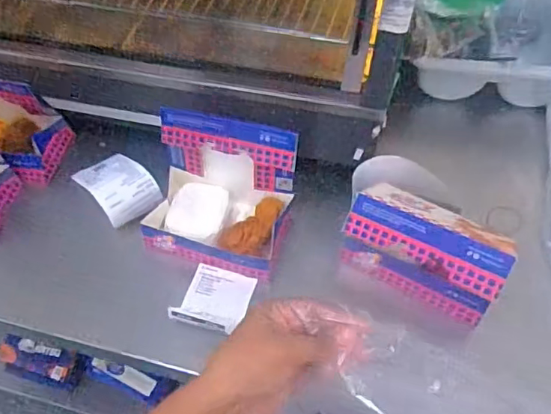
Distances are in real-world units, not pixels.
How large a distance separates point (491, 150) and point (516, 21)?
275 mm

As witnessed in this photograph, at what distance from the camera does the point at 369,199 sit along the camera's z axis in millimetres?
637

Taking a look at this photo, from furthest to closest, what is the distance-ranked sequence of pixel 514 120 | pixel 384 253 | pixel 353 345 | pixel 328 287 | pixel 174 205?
pixel 514 120, pixel 328 287, pixel 174 205, pixel 384 253, pixel 353 345

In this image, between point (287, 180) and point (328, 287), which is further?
point (328, 287)

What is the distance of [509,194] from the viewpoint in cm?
79.6

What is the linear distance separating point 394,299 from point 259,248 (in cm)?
20.5

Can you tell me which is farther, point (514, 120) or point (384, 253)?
point (514, 120)

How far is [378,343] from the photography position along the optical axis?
29.20 inches

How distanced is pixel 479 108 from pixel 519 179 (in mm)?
166

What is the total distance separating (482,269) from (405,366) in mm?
193

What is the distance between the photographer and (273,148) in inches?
26.13

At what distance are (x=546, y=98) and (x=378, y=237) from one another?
0.424 m

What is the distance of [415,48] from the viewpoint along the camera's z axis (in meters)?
0.849

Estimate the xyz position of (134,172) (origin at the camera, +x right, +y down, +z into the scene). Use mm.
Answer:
(-196, -47, 739)

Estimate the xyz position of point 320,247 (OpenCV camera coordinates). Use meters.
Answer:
(0.062, 0.059, 0.815)

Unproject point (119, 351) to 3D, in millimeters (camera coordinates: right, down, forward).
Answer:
(-344, 315, 1175)

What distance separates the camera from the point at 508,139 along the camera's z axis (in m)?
0.883

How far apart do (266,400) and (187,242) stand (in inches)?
13.17

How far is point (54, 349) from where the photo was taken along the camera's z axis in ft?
3.922

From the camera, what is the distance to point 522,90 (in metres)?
0.886

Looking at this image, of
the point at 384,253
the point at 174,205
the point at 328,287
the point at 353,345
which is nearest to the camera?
the point at 353,345

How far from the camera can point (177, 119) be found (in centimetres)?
66.9

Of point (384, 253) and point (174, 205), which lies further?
point (174, 205)
